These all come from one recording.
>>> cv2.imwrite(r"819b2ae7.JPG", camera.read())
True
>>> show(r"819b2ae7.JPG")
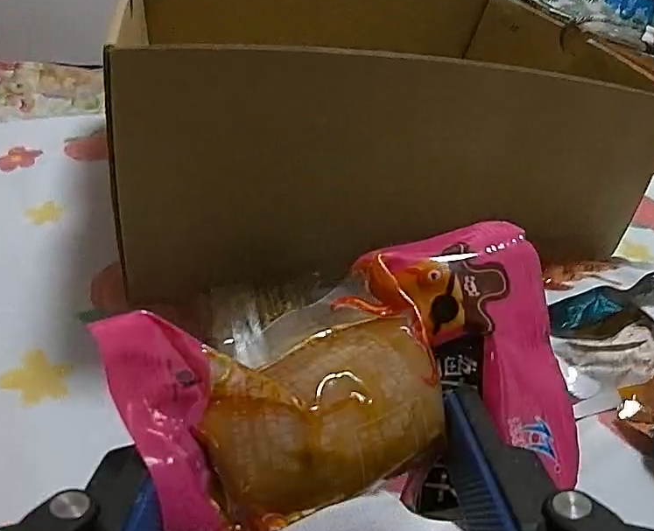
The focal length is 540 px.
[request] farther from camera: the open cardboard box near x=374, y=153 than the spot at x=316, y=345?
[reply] yep
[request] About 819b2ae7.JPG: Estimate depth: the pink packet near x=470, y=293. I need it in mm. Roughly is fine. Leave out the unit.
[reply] 124
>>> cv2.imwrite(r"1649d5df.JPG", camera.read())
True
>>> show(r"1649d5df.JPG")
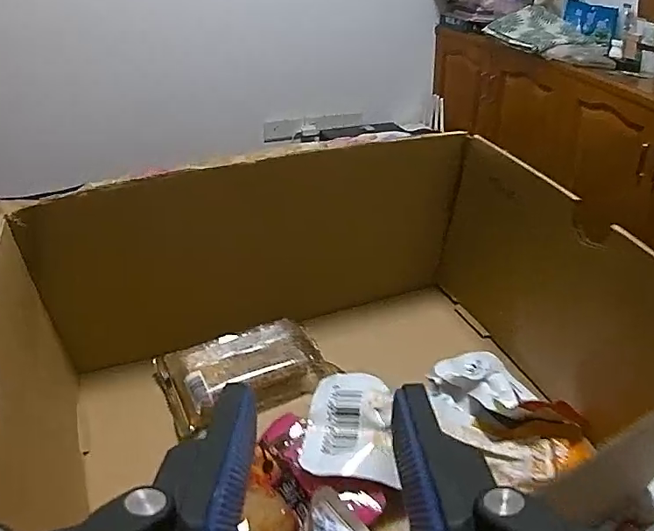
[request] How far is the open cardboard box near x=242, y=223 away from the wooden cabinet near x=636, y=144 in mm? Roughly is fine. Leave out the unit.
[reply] 1363
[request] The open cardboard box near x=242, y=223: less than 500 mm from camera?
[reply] yep
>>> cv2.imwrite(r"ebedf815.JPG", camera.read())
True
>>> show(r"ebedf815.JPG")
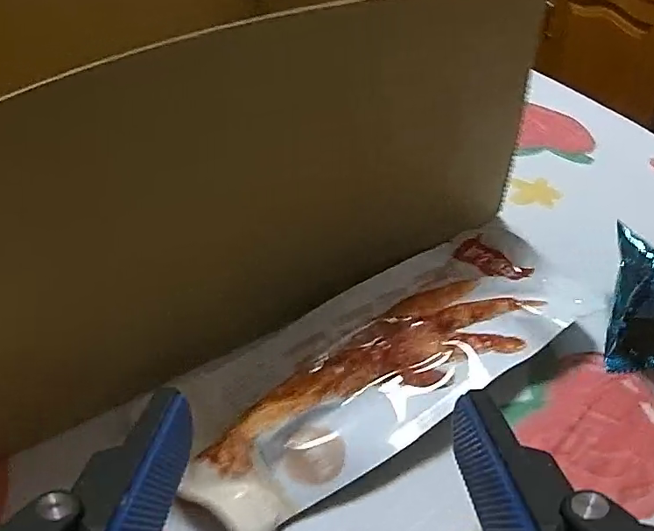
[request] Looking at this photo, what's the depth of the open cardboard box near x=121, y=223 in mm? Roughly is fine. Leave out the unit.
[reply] 134
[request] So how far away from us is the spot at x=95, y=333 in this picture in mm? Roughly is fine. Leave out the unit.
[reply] 152
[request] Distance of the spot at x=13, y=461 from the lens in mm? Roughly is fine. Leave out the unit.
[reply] 161
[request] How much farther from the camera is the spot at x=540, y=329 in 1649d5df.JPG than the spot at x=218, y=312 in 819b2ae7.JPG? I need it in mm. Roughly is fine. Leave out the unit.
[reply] 94
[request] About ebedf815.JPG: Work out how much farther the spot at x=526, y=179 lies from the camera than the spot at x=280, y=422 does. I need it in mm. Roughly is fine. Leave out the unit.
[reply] 127
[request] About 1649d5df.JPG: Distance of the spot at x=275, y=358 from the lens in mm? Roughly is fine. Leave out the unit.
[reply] 314
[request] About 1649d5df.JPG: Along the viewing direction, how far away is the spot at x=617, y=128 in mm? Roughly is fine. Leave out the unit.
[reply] 1339
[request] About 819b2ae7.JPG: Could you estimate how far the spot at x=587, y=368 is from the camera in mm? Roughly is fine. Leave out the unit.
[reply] 224
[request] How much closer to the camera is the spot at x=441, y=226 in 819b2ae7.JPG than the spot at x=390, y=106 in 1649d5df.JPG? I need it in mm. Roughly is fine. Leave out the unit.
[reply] 1961
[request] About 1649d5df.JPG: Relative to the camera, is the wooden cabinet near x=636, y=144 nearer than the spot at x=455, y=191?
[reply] nope
